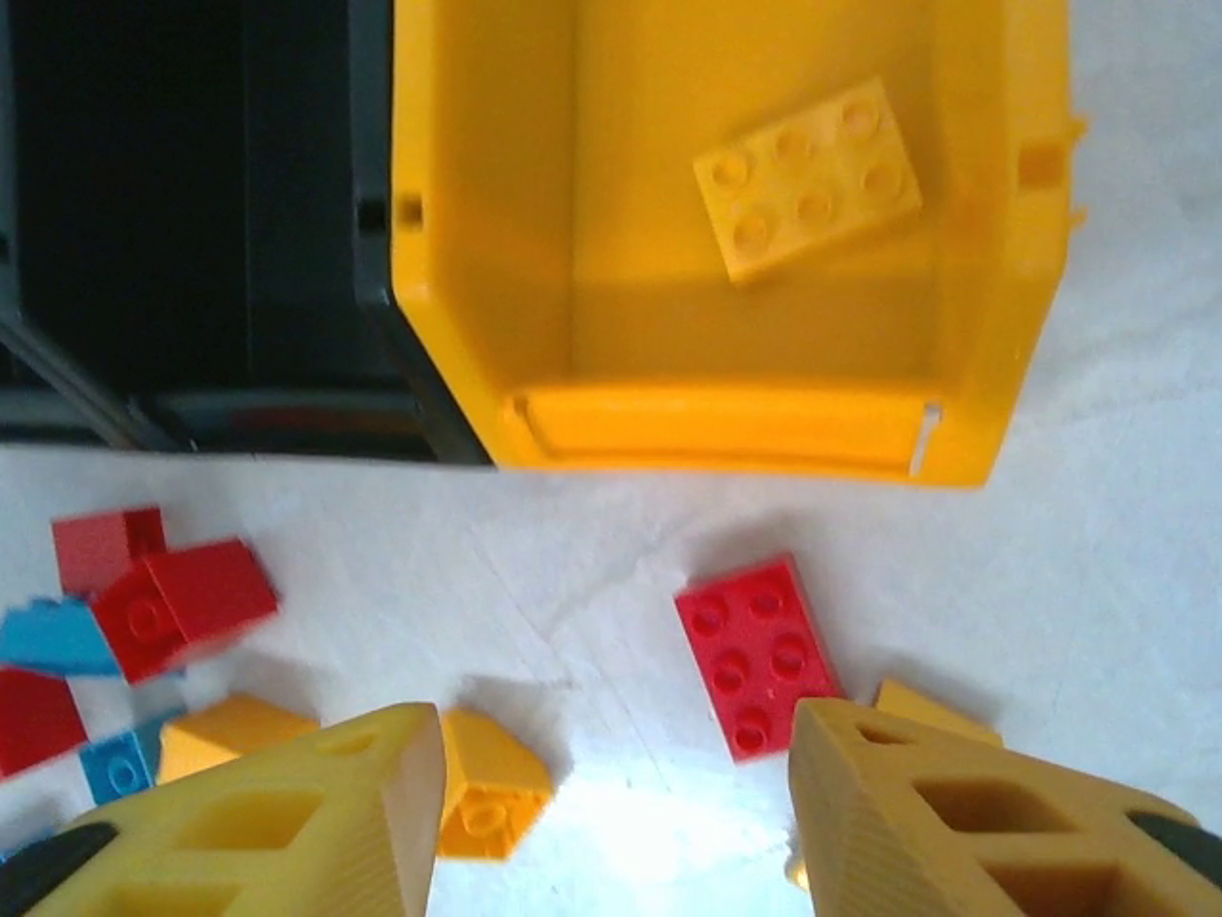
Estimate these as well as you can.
- If the photo were flipped horizontally, which side would the yellow brick at pixel <825, 176> be on, right or left?
- Left.
- If a cursor that belongs on the blue brick at pixel <52, 639> sat on the yellow brick at pixel <825, 176> instead, which way would it be off, right or left?
- Right.
- If a cord tied at the lens exactly reached the yellow brick at pixel <825, 176>, would it be too short for the blue brick at pixel <52, 639>?
- Yes.
- If the robot collected items in top-down order as shown in the photo, which of the blue brick at pixel <52, 639> or the yellow brick at pixel <825, 176> would be collected earlier?
- The yellow brick.
